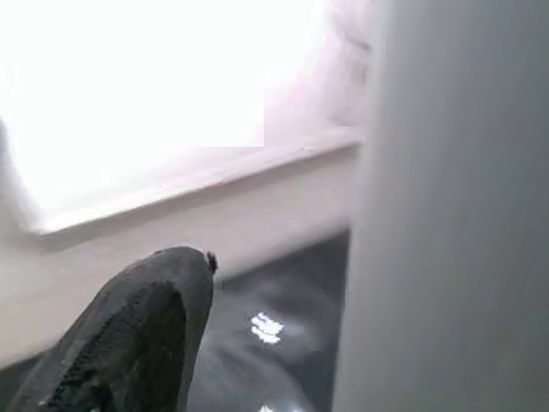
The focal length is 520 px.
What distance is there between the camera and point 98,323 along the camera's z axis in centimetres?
7.3

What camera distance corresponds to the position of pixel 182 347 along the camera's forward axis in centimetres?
8.3

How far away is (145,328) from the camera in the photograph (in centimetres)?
7.3

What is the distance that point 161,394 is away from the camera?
0.251 ft

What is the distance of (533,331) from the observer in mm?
50

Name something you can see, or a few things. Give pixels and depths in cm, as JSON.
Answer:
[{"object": "leg", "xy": [521, 208], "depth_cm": 4.3}]

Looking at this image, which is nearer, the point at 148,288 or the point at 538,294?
the point at 538,294

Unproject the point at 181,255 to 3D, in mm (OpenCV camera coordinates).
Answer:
(-16, 9, 90)

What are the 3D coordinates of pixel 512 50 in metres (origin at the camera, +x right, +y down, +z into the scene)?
(0.020, -0.013, 0.041)

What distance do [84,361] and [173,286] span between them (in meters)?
0.02

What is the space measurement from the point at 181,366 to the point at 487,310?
2.00 inches

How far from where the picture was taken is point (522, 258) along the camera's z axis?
46mm

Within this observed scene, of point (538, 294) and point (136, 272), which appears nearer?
point (538, 294)

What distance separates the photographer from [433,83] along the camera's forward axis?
47 mm

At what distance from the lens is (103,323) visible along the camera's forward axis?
0.07m
